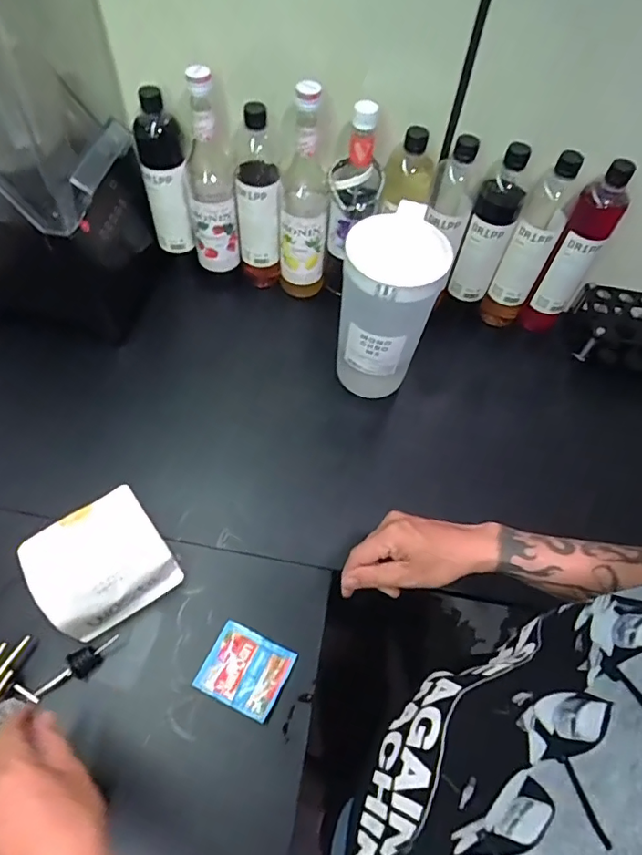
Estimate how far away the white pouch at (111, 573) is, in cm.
58.7
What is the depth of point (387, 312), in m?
0.643
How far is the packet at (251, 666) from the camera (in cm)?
57.4
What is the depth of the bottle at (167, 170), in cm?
76.9
